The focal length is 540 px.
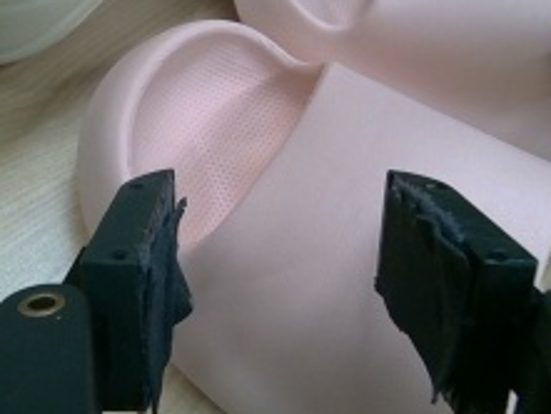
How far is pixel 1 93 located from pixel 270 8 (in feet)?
0.350

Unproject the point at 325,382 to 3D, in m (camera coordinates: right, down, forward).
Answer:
(0.012, 0.044, 0.138)

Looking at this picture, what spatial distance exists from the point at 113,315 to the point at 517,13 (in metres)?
0.182

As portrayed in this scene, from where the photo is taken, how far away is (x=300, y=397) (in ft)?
0.465

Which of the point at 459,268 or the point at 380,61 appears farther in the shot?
the point at 380,61

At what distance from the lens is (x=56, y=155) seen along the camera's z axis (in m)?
0.180

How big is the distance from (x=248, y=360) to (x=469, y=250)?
81mm

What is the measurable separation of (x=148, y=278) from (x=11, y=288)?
0.099 metres

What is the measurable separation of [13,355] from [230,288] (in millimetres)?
82

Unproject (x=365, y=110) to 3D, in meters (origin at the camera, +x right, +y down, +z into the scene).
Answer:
(0.025, -0.027, 0.155)

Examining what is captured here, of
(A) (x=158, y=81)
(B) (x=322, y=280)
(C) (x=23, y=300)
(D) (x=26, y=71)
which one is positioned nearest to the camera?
(C) (x=23, y=300)

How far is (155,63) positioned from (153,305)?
9.8 cm

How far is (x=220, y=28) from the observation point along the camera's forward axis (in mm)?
174

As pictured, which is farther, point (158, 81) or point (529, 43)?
point (529, 43)

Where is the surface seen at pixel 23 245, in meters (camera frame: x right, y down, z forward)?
(-0.079, 0.012, 0.163)

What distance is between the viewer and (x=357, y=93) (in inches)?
6.29

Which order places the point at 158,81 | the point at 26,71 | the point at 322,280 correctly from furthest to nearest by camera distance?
the point at 26,71 → the point at 158,81 → the point at 322,280

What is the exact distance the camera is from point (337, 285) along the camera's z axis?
136 mm

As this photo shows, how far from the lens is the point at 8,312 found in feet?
0.221

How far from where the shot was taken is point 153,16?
0.223 meters

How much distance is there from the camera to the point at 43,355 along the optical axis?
60 millimetres

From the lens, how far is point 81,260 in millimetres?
73
